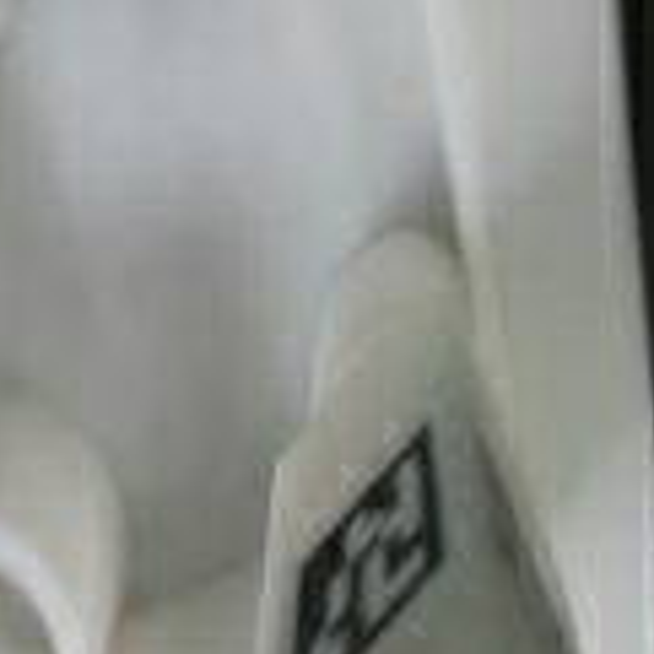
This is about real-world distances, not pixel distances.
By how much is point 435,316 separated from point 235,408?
48 millimetres

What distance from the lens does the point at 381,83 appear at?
14.4 cm

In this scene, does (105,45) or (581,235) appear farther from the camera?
(105,45)

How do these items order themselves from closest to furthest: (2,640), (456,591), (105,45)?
1. (456,591)
2. (105,45)
3. (2,640)

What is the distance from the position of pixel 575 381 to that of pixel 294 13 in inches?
2.24

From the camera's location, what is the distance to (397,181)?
0.483 ft

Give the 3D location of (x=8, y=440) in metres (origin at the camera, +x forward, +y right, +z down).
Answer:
(0.150, -0.052, 0.011)

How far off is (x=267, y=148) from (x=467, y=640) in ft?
0.264

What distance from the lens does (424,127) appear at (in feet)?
0.476

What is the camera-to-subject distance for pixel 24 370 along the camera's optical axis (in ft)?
0.510

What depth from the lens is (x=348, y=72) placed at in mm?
144

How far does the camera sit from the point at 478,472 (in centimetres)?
9.2

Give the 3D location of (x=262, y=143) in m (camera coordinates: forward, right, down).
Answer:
(0.146, -0.011, -0.017)

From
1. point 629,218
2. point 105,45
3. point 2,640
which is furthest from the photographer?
point 2,640

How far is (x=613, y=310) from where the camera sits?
122 mm

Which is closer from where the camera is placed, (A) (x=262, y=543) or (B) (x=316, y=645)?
(B) (x=316, y=645)

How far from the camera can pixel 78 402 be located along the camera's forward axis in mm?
156

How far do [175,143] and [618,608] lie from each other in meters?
0.084

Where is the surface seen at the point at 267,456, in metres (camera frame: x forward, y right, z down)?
(0.158, -0.011, 0.013)

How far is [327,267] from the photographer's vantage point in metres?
0.151

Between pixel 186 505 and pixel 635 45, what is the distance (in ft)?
0.304
